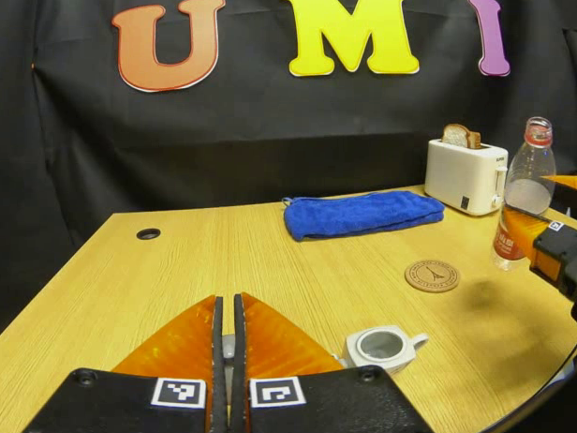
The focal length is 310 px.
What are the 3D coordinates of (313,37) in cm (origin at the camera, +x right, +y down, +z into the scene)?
(8.3, -48.7, 61.4)

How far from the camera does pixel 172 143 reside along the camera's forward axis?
2.208 ft

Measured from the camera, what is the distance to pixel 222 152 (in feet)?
2.283

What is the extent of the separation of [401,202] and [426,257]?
0.197m

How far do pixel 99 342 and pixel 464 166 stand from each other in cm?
74.0

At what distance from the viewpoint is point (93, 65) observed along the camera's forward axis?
563 millimetres

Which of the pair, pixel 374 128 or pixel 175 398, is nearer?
pixel 175 398

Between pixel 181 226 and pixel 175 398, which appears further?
pixel 181 226

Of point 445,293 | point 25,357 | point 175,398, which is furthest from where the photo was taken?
point 445,293

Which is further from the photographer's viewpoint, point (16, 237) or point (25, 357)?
point (16, 237)

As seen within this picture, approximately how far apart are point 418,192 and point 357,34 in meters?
0.487

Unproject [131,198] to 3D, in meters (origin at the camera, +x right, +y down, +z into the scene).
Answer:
(-0.426, -0.048, 0.737)

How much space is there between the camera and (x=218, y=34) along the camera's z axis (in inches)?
23.57

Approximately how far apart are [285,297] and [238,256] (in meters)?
0.147

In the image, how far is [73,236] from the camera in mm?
728

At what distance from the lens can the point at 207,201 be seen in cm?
75.3

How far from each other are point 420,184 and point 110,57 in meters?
0.944

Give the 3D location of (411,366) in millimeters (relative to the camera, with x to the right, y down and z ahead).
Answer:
(140, 186, 267)

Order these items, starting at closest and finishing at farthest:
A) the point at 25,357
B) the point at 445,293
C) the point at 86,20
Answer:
the point at 25,357, the point at 445,293, the point at 86,20

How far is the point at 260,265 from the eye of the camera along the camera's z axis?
0.487 m

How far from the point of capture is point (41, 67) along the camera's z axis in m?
0.506

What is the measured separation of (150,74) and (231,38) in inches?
9.17

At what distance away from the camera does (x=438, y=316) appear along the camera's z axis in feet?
1.110
